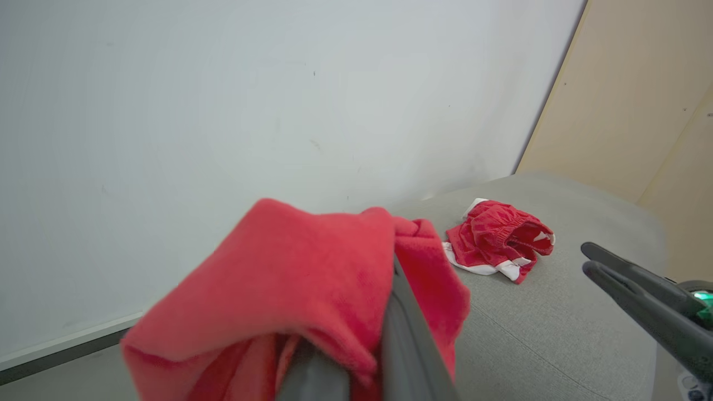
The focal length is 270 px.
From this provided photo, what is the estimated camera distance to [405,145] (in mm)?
884

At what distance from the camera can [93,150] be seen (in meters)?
0.415

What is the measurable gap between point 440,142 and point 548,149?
0.824 meters

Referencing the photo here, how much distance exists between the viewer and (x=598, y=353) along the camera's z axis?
359 mm

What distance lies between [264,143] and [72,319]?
0.519 m

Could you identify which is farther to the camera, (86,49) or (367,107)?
(367,107)

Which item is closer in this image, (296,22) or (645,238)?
(296,22)

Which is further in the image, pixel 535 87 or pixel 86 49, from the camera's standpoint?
pixel 535 87

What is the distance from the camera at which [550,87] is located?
1369 millimetres

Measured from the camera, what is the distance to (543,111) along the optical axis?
1.396m

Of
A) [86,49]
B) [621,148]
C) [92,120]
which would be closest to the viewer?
[86,49]

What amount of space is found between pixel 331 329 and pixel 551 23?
157.1cm

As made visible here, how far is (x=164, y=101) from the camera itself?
0.447 metres

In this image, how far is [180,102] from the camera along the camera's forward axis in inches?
18.23

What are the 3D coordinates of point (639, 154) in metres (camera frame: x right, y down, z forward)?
(1.248, -0.260, 1.122)

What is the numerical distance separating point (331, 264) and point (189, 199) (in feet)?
1.910

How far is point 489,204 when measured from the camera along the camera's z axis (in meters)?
0.493

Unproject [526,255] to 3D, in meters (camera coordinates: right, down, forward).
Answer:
(0.297, 0.073, 0.465)

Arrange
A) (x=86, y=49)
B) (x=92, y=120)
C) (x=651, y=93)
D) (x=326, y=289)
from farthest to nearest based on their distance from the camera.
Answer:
(x=651, y=93) > (x=92, y=120) > (x=86, y=49) > (x=326, y=289)

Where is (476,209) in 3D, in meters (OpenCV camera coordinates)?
(0.231, -0.008, 0.516)

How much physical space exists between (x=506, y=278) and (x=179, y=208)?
2.081 feet

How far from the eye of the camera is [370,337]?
65 mm

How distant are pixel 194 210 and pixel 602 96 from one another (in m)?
1.681
